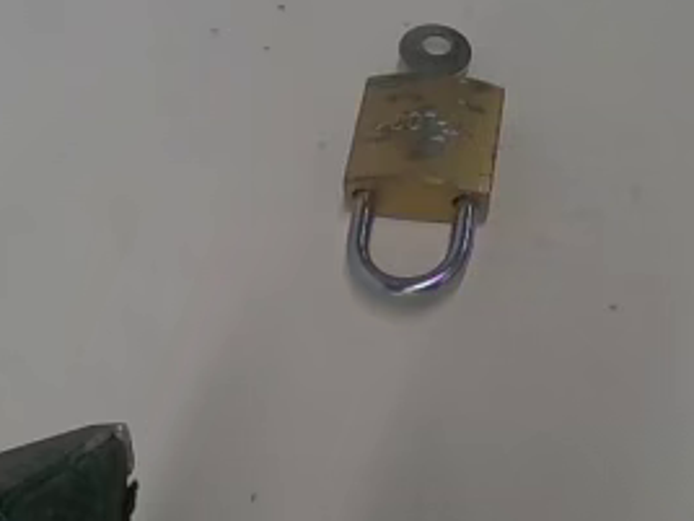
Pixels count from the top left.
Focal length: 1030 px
How wide is the brass padlock, for grasping purposes in centimeters?
about 2.3 cm
